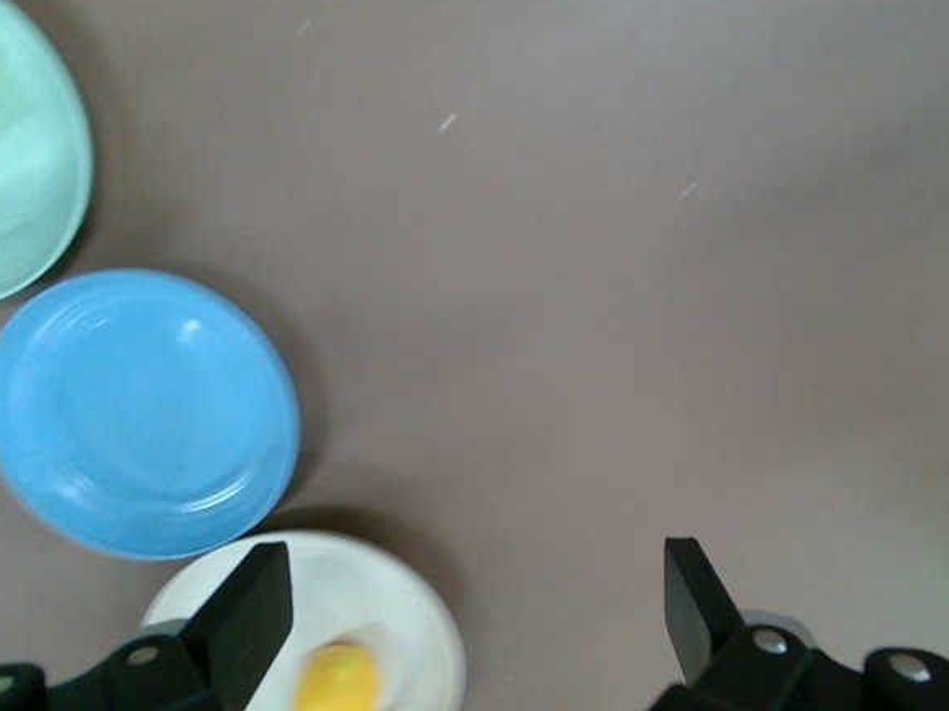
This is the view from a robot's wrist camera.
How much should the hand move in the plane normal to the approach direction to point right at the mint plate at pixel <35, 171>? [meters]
Left: 0.282 m and up: 0.124 m
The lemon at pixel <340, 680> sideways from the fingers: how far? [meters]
Left: 0.107 m
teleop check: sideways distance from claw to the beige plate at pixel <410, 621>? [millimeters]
Left: 65 mm
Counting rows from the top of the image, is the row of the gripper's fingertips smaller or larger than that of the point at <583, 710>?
Smaller
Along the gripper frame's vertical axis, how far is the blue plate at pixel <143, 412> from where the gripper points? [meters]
Down: 0.030 m
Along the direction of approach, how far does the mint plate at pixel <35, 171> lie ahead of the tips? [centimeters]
23.7 cm
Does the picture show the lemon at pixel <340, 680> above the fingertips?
No
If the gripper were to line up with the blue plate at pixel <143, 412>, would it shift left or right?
Left
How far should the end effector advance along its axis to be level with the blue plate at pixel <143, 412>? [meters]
0.251 m
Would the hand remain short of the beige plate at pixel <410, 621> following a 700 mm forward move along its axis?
No
